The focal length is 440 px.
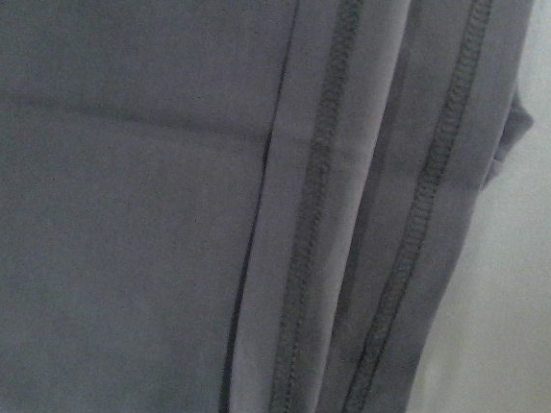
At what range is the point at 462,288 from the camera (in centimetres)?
16.1

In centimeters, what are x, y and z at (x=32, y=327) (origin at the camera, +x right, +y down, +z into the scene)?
(-7.8, 3.9, 14.4)

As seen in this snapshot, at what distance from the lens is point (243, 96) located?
0.14 m

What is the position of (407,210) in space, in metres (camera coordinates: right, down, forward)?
(0.046, 0.002, 0.153)

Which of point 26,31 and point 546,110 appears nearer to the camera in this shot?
point 26,31

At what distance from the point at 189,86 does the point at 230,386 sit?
10.1 centimetres

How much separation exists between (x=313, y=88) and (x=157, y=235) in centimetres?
7.0

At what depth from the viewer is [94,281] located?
145mm

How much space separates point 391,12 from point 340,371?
0.405 ft

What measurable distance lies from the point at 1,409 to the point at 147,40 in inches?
5.05

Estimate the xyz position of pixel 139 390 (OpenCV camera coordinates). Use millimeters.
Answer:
(-45, 62, 149)

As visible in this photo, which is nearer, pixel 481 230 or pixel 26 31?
pixel 26 31

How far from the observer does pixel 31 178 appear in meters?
0.14

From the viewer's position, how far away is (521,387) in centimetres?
16.6

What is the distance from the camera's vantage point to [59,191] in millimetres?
142

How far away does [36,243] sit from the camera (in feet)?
0.47

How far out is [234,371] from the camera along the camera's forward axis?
0.15 metres

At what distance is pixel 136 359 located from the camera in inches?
5.81

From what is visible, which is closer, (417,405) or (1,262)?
(1,262)

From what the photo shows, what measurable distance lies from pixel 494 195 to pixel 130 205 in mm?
127
